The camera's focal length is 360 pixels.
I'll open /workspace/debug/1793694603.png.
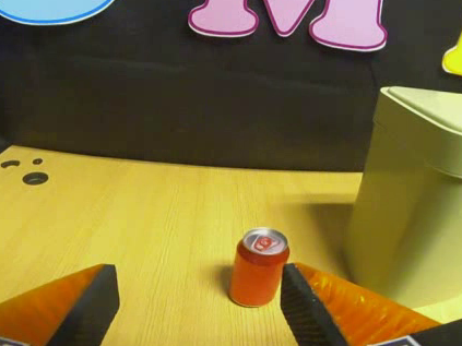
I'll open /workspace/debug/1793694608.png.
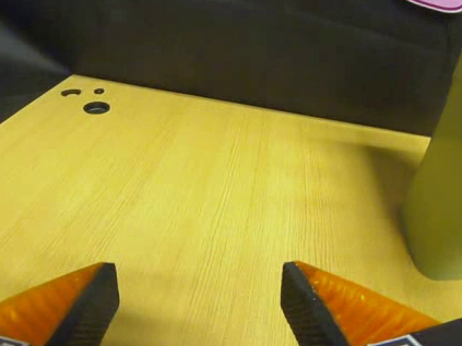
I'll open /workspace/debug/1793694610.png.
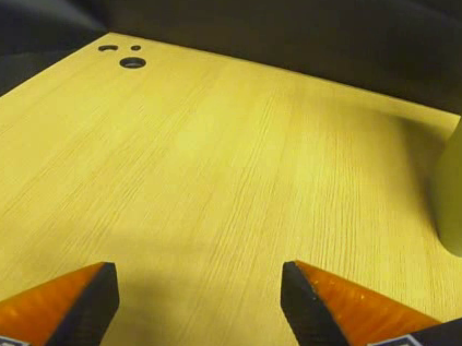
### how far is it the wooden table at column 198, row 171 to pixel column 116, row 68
Estimated: 0.337m.

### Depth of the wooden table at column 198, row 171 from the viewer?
Depth: 0.446m.

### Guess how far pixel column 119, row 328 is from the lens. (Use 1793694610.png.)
Depth: 0.273m.

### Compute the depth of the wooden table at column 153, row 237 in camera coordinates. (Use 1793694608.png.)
Its depth is about 0.414m.

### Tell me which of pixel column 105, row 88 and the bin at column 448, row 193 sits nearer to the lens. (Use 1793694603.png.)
That's the bin at column 448, row 193.

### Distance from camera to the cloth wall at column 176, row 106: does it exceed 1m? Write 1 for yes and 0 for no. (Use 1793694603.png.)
0

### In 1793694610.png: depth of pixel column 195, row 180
Pixel column 195, row 180 sits about 0.435m away.

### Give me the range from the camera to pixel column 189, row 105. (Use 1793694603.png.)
Depth: 0.622m.

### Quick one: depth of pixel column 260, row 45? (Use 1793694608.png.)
Pixel column 260, row 45 sits about 0.577m away.

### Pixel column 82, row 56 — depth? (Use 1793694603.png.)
The camera is 0.537m from pixel column 82, row 56.

